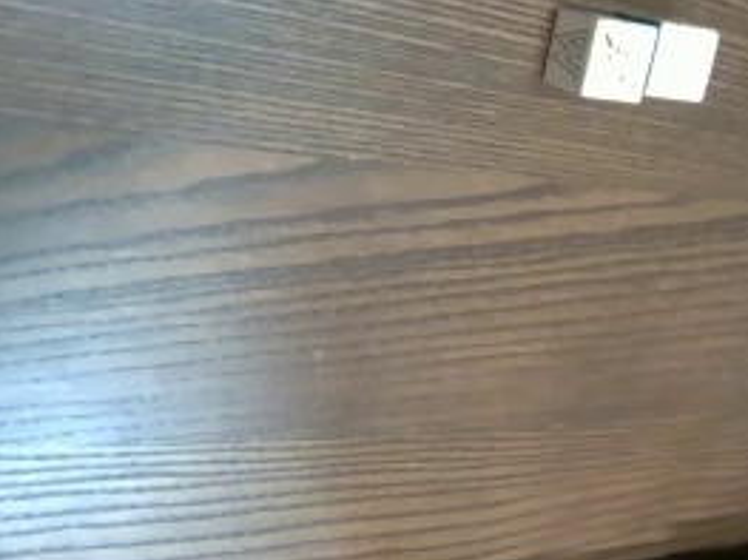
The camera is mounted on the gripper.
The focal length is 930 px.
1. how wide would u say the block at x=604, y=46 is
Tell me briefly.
I'd say 4.0 centimeters.
